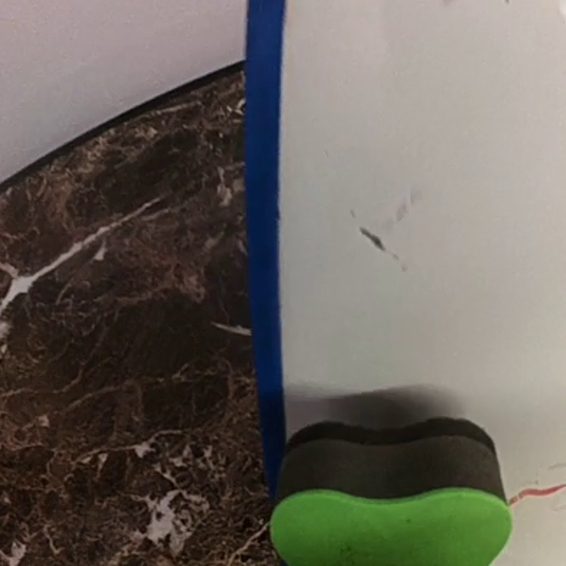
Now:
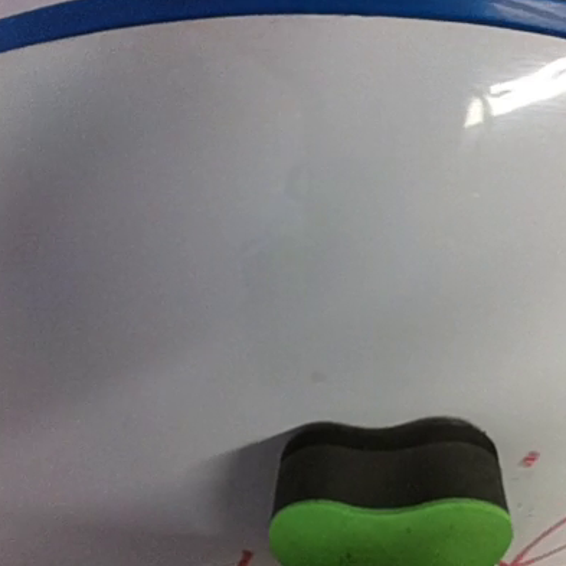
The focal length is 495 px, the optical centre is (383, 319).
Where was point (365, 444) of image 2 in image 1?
on the gripper
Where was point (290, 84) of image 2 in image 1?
out of view
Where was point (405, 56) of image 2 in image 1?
out of view
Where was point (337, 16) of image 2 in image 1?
out of view
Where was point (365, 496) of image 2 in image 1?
on the gripper
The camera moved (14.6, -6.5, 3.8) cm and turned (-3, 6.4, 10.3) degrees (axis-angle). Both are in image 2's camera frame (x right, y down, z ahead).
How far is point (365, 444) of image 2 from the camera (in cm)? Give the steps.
In image 1: it moves with the camera, so can't triangulate
Estimated depth: about 8.2 cm
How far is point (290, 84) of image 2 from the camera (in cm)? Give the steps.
In image 1: out of view, so can't triangulate
Estimated depth: about 6.1 cm
